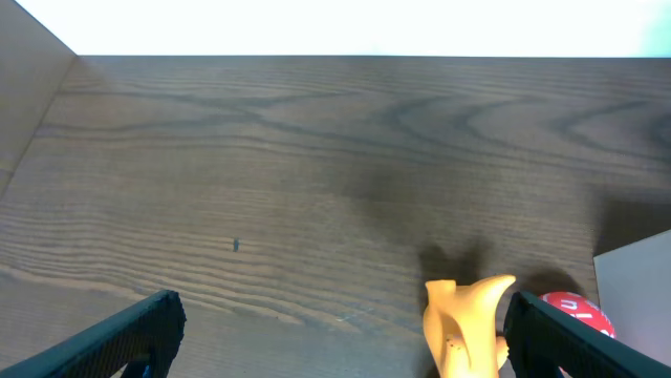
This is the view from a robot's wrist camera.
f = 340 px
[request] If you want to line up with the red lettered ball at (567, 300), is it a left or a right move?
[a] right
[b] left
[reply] [a]
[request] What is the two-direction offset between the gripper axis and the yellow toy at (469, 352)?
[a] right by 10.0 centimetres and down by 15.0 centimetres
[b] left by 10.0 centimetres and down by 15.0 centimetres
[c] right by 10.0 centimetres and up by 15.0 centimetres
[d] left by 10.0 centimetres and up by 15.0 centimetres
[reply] [a]
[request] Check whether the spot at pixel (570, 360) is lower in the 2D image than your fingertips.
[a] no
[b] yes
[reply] [b]
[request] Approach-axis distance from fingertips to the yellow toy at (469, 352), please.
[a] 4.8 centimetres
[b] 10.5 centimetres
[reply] [b]
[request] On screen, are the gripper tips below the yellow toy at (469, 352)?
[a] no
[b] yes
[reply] [a]
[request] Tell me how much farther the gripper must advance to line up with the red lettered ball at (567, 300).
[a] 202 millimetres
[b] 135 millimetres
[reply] [b]
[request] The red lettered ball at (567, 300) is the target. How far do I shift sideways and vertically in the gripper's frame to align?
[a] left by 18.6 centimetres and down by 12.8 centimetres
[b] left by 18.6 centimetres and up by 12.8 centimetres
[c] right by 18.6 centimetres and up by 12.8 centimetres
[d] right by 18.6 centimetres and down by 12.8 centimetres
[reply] [d]
